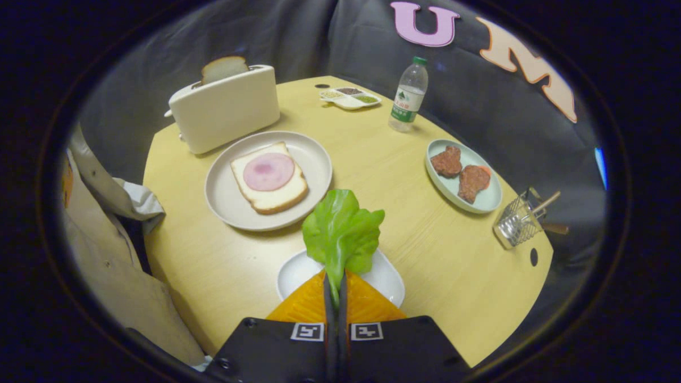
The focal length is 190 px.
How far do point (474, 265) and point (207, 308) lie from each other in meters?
0.414

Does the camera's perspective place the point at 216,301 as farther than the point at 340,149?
No

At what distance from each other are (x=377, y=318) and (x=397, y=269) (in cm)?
16.5

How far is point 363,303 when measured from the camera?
87 mm

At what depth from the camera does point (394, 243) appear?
244 millimetres

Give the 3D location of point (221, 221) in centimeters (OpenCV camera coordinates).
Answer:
(-18.1, 5.0, 23.8)

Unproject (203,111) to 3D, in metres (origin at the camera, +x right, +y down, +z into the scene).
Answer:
(-0.242, -0.169, 0.233)

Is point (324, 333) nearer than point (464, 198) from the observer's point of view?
Yes

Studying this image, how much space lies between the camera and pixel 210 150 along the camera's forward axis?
1.066 ft

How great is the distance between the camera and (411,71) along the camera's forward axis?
0.918 ft

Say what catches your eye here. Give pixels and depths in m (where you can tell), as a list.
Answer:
- white toaster [226, 106]: 0.261 m
- small divided condiment dish [350, 97]: 0.480 m
- pale green plate [487, 200]: 0.300 m
- leafy greens [341, 231]
- grey plate [221, 200]: 0.242 m
- wire basket [518, 223]

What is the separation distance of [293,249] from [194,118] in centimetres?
31.2

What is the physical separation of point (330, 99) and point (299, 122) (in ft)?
0.463

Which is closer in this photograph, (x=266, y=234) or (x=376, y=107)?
(x=266, y=234)

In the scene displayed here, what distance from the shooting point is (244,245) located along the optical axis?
0.721ft

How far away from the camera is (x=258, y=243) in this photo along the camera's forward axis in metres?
0.224

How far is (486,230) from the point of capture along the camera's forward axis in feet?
0.882

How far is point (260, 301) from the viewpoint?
175mm
